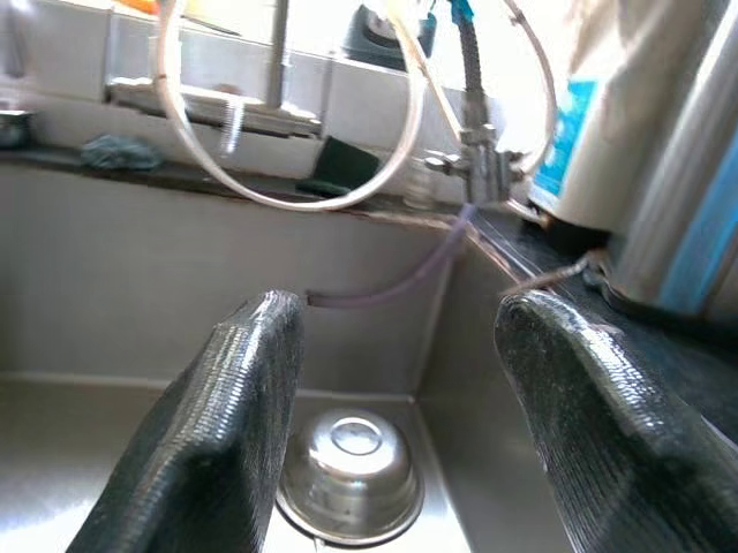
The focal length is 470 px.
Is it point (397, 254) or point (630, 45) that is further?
point (397, 254)

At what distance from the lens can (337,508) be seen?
1.277 ft

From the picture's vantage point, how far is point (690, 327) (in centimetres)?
29.8

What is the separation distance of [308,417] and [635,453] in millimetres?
464

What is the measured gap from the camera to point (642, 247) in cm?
30.6

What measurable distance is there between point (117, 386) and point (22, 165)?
232 millimetres

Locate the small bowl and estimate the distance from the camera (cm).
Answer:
(352, 477), 39.5 cm

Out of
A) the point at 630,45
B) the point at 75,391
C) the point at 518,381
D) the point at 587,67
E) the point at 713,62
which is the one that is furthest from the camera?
the point at 75,391

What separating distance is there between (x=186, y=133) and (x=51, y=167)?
0.404 feet

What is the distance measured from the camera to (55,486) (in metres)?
0.371

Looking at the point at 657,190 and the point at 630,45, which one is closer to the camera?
the point at 657,190

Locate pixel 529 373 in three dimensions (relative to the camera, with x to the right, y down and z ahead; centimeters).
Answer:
(3.1, 1.9, 8.9)

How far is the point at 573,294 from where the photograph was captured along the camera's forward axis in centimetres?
32.9

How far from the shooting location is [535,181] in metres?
0.478

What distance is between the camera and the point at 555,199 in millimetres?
431

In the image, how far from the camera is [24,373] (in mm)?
464

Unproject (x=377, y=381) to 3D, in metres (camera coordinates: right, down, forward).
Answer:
(0.005, 0.125, 0.531)

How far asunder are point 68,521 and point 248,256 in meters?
0.258
